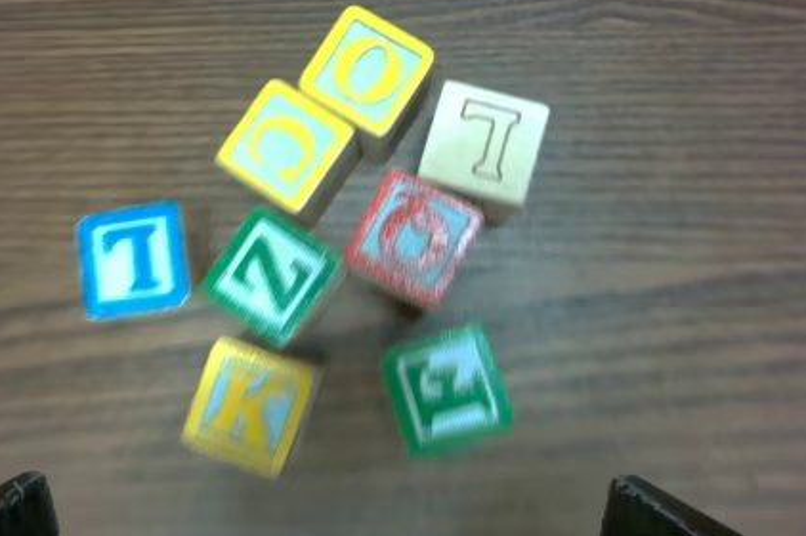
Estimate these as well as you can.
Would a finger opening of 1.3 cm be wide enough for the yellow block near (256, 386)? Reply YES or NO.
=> NO
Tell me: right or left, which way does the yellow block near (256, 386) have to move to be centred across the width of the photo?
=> Right
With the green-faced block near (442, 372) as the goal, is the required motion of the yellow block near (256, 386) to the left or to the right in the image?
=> Right
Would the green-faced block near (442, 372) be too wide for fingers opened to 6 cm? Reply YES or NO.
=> NO
